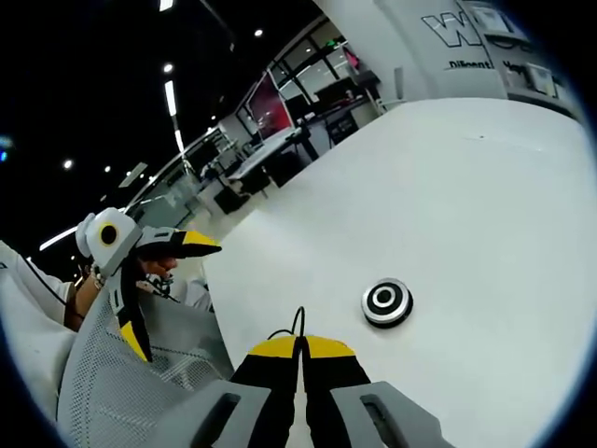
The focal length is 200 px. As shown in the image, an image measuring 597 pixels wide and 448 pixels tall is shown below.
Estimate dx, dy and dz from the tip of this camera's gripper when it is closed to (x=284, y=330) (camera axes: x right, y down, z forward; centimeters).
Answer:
(-2.2, 3.9, 7.1)

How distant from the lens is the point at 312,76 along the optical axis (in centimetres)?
287.9

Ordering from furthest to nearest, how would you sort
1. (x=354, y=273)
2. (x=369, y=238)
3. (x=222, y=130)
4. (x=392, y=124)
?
(x=222, y=130), (x=392, y=124), (x=369, y=238), (x=354, y=273)

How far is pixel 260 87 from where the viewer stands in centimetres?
55.4

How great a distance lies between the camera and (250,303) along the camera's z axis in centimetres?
25.9

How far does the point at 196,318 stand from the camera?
259mm

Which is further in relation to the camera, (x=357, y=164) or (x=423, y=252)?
(x=357, y=164)

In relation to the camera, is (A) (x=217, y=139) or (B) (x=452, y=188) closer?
(B) (x=452, y=188)

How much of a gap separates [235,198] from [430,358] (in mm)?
3876

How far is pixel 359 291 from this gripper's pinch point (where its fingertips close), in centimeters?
8.2

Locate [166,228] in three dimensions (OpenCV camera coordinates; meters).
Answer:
(-0.171, -0.012, 0.209)

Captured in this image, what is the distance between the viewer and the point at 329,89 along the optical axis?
2.523 meters

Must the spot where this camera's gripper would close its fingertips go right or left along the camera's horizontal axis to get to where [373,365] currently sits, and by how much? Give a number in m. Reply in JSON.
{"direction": "right", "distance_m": 0.053}

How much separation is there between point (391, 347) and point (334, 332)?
0.056 meters

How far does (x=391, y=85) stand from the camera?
1507 millimetres

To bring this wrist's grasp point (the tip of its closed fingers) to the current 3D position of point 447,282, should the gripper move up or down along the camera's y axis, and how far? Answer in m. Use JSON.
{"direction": "up", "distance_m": 0.022}

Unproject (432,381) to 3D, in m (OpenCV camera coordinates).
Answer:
(0.093, 0.102, 0.088)

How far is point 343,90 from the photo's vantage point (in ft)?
7.412

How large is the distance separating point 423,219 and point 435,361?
162mm

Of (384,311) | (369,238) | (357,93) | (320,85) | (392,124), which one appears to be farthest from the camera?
(320,85)

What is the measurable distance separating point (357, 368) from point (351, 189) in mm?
321

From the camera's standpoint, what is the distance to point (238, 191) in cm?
381.0

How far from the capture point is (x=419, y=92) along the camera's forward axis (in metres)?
1.291

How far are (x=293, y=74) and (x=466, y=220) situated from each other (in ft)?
14.923

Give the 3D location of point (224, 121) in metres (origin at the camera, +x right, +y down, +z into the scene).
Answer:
(-2.184, -3.305, 4.615)

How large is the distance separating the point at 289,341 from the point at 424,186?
0.274m

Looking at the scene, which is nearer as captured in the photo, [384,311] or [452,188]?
[384,311]
